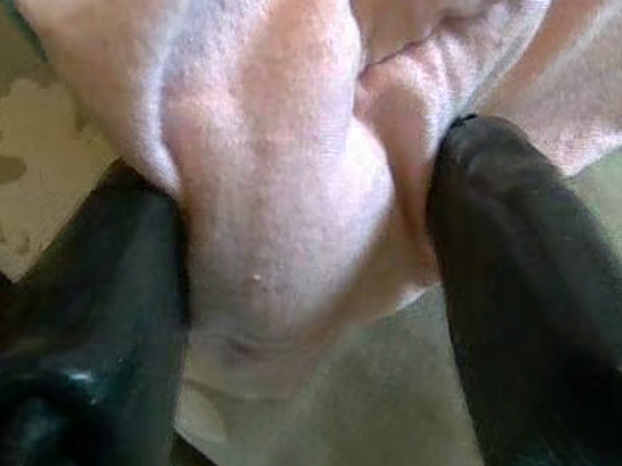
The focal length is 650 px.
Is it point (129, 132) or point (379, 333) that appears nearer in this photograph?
point (129, 132)

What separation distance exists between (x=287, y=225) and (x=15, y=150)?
62 mm

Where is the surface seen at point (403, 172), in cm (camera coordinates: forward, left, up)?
(8.8, -1.3, 0.8)

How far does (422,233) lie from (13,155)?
0.07m

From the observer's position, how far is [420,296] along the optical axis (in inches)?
4.03

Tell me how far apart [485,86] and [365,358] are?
50 millimetres

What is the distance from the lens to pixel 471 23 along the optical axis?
0.08 metres

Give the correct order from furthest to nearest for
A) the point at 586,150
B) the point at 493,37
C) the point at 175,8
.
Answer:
the point at 586,150 > the point at 493,37 > the point at 175,8

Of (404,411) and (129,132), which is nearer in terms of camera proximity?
(129,132)

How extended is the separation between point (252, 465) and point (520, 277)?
3.72 inches

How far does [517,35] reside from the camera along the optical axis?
86 mm

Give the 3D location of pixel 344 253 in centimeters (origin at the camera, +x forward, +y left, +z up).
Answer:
(8.2, -0.4, -0.3)

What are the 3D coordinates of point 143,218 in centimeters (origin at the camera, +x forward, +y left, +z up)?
(6.5, 1.7, 0.1)

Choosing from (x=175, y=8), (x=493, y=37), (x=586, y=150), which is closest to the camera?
(x=175, y=8)

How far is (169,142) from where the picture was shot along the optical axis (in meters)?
0.07

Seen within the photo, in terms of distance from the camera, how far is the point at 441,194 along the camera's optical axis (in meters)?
0.09

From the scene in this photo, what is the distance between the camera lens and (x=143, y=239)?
0.06 meters

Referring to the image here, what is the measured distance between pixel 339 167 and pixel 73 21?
34 mm

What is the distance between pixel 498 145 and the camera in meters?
0.08

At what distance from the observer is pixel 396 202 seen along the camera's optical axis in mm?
89

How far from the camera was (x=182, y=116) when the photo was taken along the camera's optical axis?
0.215 feet

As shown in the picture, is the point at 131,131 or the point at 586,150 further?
the point at 586,150

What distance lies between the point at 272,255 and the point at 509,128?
40mm
